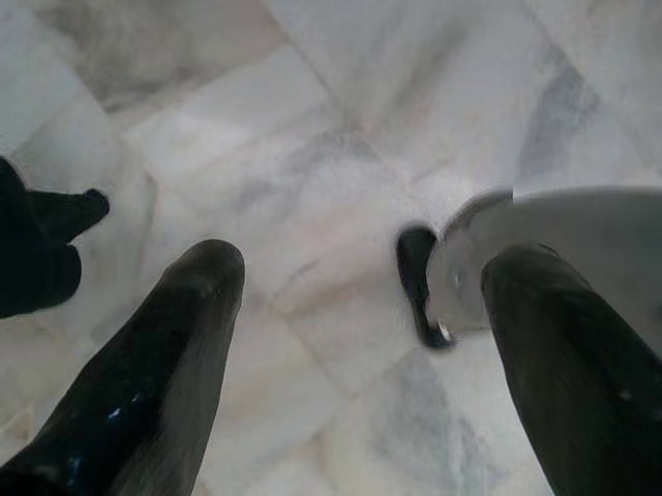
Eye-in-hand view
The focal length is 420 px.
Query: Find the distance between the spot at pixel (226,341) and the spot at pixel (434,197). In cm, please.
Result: My estimate is 56.4 centimeters.
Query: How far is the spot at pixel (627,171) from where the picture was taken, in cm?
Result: Looks like 61.3 centimeters.
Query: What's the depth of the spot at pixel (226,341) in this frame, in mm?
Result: Its depth is about 92 millimeters.
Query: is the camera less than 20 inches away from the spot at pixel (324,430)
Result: Nope.
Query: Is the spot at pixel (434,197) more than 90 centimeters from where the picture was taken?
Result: Nope.
